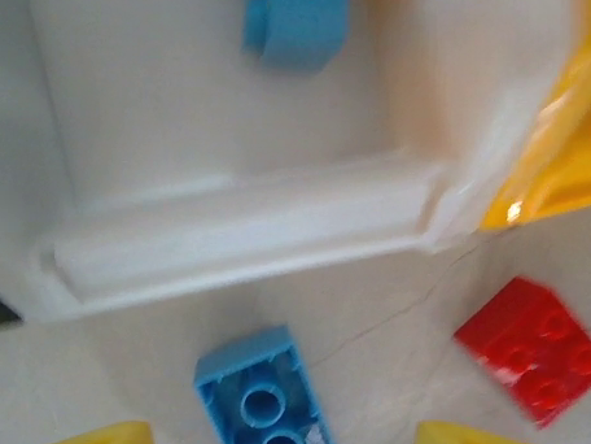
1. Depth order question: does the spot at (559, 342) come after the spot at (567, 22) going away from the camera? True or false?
True.
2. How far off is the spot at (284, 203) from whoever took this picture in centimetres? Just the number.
11.9
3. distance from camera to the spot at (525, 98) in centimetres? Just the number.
10.1
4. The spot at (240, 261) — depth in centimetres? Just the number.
12.8
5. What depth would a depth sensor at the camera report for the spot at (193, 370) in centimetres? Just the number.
16.5
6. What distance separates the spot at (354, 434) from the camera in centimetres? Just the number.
17.5
